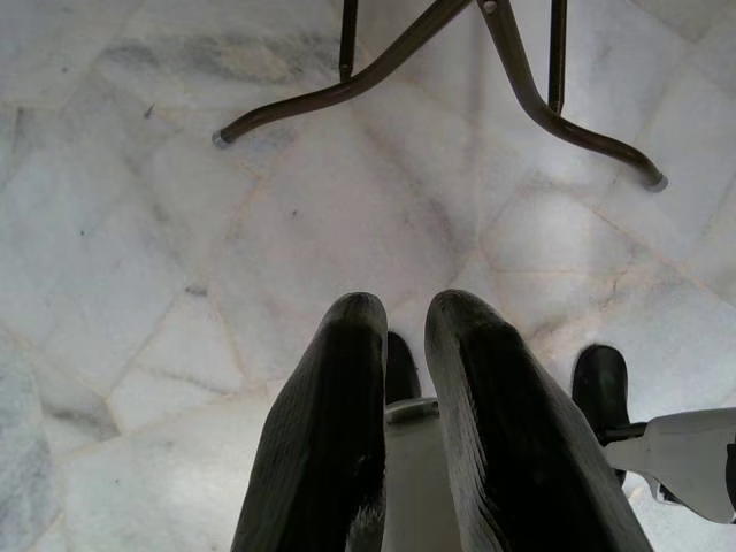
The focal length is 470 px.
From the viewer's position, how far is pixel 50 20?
776 millimetres

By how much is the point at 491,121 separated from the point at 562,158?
0.121m

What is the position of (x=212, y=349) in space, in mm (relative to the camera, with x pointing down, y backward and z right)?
(110, -693, -238)

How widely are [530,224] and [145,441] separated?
0.656 meters

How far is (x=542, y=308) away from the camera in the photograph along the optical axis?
682 mm

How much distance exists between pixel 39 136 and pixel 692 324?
1.047 metres

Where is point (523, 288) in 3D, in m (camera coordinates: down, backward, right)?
(0.019, -0.685, 0.224)

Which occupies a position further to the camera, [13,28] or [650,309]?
[13,28]

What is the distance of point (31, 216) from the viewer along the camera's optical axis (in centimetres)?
72.5

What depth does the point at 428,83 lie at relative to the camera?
71.5 centimetres

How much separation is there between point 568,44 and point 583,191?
0.232 m

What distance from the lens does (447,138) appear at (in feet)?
2.324

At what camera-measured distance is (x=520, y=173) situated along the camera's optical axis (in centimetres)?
70.0

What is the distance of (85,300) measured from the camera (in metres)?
0.708

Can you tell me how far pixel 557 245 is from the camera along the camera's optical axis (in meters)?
0.689

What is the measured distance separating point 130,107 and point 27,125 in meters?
0.175

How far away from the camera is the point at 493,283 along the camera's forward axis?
0.688m

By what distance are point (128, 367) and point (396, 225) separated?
455 millimetres

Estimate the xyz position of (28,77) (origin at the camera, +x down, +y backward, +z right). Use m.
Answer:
(-0.326, -0.760, -0.565)
